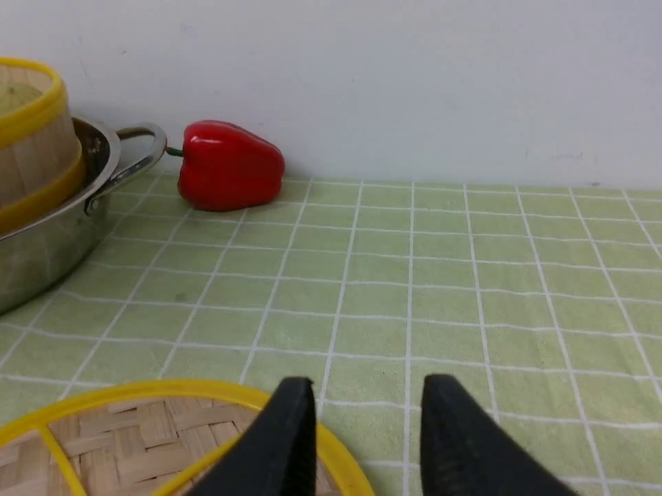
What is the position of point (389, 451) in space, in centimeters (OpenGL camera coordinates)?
(2.9, -9.9, -30.3)

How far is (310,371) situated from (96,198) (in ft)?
0.585

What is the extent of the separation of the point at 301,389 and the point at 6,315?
0.359m

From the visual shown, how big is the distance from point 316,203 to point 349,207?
2.9cm

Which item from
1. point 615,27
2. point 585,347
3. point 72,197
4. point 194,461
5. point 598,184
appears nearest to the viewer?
point 194,461

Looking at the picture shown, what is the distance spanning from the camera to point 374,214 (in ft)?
1.693

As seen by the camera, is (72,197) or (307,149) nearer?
(72,197)

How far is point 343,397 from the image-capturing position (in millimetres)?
335

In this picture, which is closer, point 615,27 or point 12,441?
point 12,441

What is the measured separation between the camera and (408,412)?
12.75 inches

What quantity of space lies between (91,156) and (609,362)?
1.267 ft

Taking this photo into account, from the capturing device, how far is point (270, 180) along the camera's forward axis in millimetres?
522

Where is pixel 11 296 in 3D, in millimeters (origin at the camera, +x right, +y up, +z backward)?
(-197, -30, -393)

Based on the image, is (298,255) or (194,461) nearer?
(194,461)

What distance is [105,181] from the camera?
40.7 centimetres

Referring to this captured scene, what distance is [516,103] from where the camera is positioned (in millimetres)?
524

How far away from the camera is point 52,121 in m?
0.406

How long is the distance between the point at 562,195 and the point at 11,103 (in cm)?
43.4

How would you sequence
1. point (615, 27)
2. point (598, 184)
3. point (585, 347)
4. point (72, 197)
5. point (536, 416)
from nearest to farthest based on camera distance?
1. point (536, 416)
2. point (585, 347)
3. point (72, 197)
4. point (615, 27)
5. point (598, 184)

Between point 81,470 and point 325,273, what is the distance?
0.693ft

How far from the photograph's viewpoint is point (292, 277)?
1.429 feet

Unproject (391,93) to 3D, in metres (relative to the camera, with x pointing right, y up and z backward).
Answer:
(0.051, 0.131, -0.531)

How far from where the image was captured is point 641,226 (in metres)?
0.500
